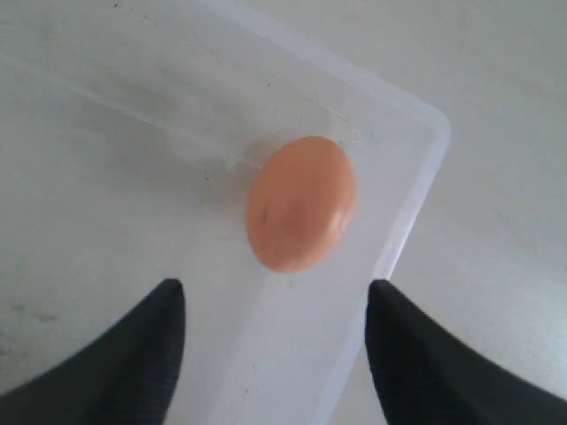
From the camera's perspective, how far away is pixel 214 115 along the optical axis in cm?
19.0

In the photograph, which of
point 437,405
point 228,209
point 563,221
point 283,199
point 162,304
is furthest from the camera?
point 563,221

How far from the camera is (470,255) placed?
9.36 inches

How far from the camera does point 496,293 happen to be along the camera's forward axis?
24.7 centimetres

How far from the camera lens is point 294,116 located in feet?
0.66

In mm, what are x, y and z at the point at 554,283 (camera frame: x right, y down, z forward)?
(159, 53, 257)

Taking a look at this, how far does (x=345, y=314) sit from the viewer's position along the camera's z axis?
0.22 metres

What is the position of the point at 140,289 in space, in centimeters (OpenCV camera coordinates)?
(-6.2, 4.3, 19.2)

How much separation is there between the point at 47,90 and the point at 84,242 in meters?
0.06

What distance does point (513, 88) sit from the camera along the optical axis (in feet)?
0.75

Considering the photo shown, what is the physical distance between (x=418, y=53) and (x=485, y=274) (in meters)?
0.12

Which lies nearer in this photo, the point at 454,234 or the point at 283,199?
the point at 283,199

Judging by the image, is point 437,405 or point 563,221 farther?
point 563,221

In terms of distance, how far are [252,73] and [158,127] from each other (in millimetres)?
47

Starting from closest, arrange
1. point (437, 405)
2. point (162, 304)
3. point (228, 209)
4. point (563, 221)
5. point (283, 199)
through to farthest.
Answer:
point (437, 405) < point (162, 304) < point (283, 199) < point (228, 209) < point (563, 221)

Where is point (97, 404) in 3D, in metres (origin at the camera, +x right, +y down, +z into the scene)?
(-0.028, 0.032, 0.067)

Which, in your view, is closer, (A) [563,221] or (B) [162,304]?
(B) [162,304]

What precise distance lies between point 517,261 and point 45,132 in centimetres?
24.5

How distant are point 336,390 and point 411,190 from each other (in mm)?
110

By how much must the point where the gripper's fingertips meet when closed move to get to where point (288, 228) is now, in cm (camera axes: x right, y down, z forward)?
(0.3, -1.9, 4.1)

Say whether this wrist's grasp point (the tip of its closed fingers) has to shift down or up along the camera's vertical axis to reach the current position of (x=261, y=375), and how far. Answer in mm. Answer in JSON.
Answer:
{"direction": "down", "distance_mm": 57}

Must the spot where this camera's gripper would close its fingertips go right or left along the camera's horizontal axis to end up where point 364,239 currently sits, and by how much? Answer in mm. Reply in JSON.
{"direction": "right", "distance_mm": 42}

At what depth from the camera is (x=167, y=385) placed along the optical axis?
0.344ft

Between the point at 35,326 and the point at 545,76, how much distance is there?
0.895 feet

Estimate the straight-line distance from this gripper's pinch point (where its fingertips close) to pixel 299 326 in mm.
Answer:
102

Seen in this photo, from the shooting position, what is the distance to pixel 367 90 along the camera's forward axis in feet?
0.68

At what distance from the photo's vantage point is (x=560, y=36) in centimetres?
23.3
